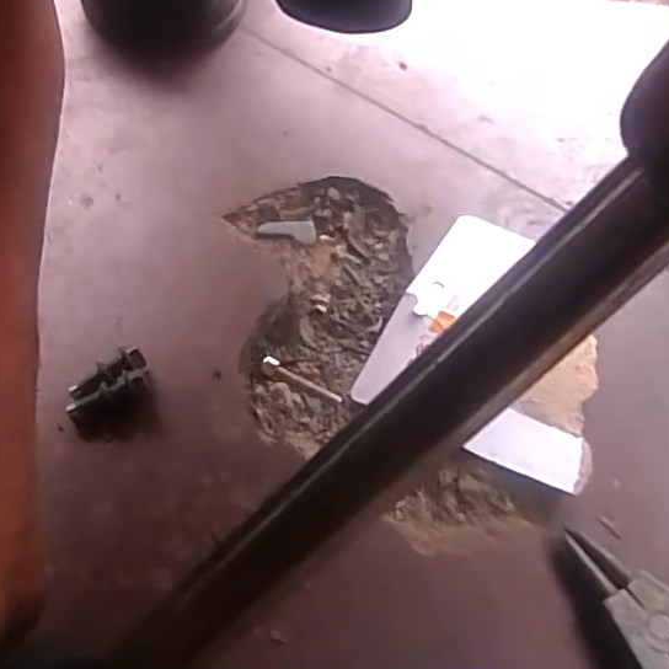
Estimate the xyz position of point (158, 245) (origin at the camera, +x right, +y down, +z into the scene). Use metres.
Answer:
(-0.082, -0.042, 0.337)

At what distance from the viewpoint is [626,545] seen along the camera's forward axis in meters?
0.261

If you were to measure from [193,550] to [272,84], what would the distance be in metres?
0.265

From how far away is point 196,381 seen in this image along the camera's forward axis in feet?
0.961

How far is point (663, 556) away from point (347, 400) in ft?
0.406

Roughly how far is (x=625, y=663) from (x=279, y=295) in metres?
0.184

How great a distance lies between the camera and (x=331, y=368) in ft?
1.029

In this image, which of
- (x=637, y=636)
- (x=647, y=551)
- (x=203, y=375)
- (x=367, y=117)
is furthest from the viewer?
(x=367, y=117)

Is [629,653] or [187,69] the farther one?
[187,69]

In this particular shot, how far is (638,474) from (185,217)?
0.219 metres

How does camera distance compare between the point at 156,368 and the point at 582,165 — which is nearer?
the point at 156,368

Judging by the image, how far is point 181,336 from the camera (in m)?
0.306

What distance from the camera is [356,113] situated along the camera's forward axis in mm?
392

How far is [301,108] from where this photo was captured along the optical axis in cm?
39.8

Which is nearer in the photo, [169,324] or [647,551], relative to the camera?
[647,551]

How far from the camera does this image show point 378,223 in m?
0.352

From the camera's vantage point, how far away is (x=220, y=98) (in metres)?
0.406

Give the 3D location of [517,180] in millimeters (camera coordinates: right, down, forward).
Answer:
(88, -76, 373)

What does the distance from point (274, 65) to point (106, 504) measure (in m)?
0.267

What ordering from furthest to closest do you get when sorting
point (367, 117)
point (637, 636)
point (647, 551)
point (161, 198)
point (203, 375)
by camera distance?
point (367, 117) > point (161, 198) > point (203, 375) > point (647, 551) > point (637, 636)

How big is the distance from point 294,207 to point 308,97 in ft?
0.266

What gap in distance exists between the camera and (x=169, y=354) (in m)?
0.299

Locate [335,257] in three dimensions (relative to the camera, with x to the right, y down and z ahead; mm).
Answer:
(-1, -36, 344)
